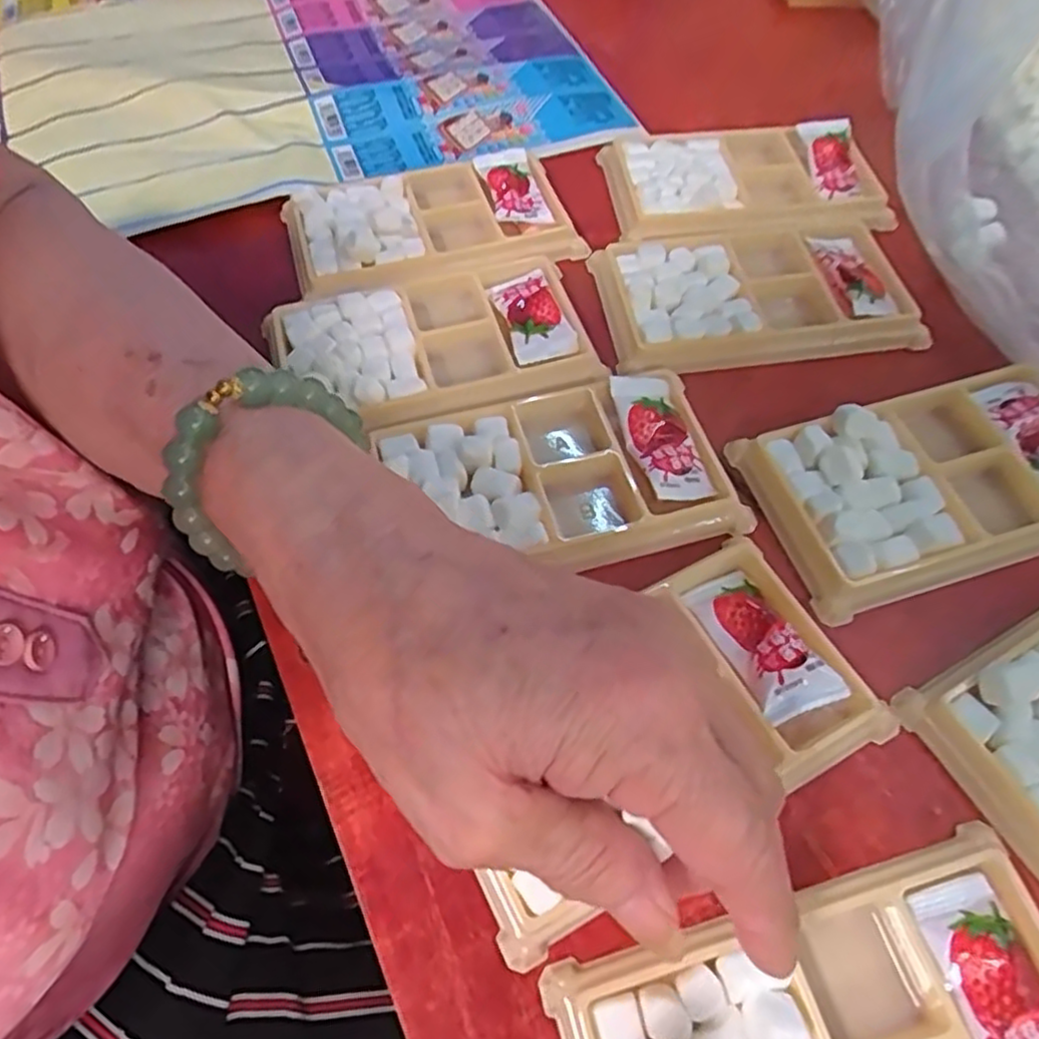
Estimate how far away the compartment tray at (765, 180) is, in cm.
36.0
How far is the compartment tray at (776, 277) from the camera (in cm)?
31.9
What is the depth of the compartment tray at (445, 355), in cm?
29.7
